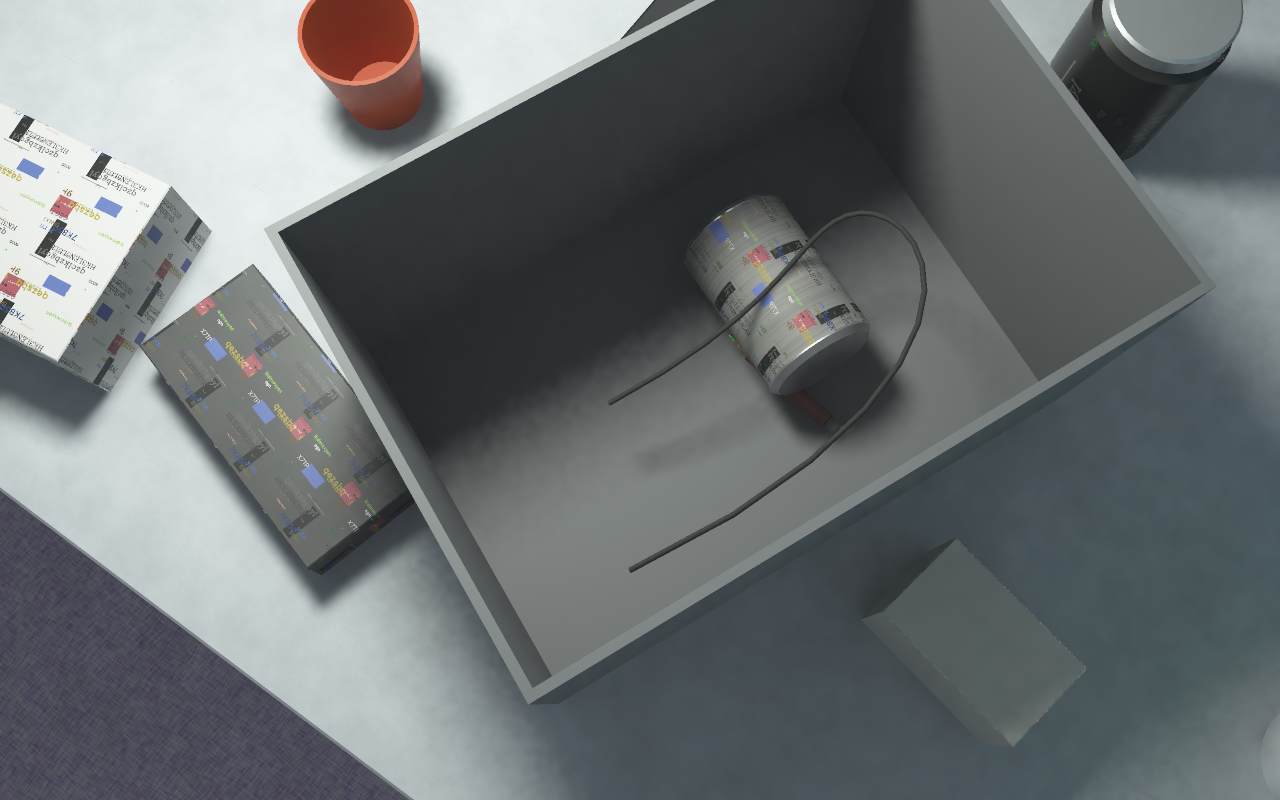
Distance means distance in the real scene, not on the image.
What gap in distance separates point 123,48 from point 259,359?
27.4 centimetres

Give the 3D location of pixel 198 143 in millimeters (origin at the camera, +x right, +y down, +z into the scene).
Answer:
(-307, -178, 826)

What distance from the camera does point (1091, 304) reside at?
674 millimetres

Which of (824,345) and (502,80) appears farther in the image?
(502,80)

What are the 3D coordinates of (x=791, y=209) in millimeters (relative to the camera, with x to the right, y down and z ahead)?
(104, -130, 814)

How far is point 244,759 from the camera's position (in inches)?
61.72

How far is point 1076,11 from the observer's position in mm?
856

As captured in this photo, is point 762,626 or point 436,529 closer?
point 436,529

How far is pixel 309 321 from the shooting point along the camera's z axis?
795 millimetres

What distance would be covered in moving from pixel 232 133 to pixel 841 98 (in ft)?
1.397

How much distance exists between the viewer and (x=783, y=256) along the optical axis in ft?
2.373

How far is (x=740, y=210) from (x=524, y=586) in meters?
0.271

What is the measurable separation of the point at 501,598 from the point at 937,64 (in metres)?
0.397

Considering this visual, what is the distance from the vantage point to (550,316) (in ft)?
2.604

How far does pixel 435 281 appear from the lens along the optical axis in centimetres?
73.1

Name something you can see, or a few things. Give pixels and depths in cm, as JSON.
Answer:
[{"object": "cup", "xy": [366, 54], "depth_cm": 82.7}, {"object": "can", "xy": [793, 311], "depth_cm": 71.2}]

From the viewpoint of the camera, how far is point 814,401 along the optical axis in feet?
2.528
